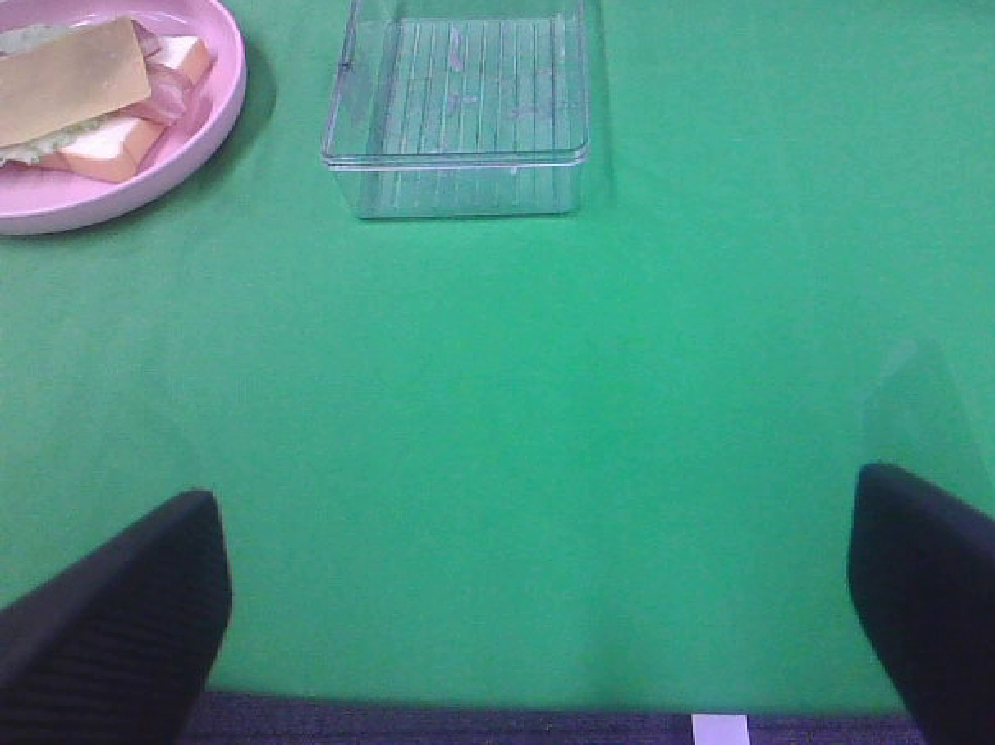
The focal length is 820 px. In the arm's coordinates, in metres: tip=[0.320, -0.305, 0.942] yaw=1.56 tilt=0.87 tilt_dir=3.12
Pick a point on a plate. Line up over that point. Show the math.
Plate: pixel (41, 202)
Spot straight below the gripper: (506, 681)
Gap right in the picture ≈ -0.251 m
Gap up in the picture ≈ 0.242 m
Picture right, in the arm's axes = (cos(yaw), sin(yaw)) = (cos(1.56), sin(1.56)) = (0.011, 1.000)
Picture up, in the arm's axes = (-sin(yaw), cos(yaw)) = (-1.000, 0.011)
Move = gap right * picture right + gap up * picture up = -0.251 * (0.011, 1.000) + 0.242 * (-1.000, 0.011) = (-0.245, -0.248) m
Goal = tip + move = (0.320, -0.305) + (-0.245, -0.248) = (0.075, -0.553) m
Length of the move = sqrt((-0.245)^2 + (-0.248)^2) = 0.349 m
Lined up to begin with (within 0.02 m)? 0.349 >= 0.02, so no
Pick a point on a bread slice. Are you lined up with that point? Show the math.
Bread slice: pixel (107, 153)
Spot straight below the gripper: (506, 681)
Gap right in the picture ≈ -0.213 m
Gap up in the picture ≈ 0.261 m
Picture right, in the arm's axes = (cos(yaw), sin(yaw)) = (cos(1.56), sin(1.56)) = (0.011, 1.000)
Picture up, in the arm's axes = (-sin(yaw), cos(yaw)) = (-1.000, 0.011)
Move = gap right * picture right + gap up * picture up = -0.213 * (0.011, 1.000) + 0.261 * (-1.000, 0.011) = (-0.263, -0.210) m
Goal = tip + move = (0.320, -0.305) + (-0.263, -0.210) = (0.057, -0.515) m
Length of the move = sqrt((-0.263)^2 + (-0.210)^2) = 0.337 m
Lined up (within 0.02 m)? 0.337 >= 0.02, so no
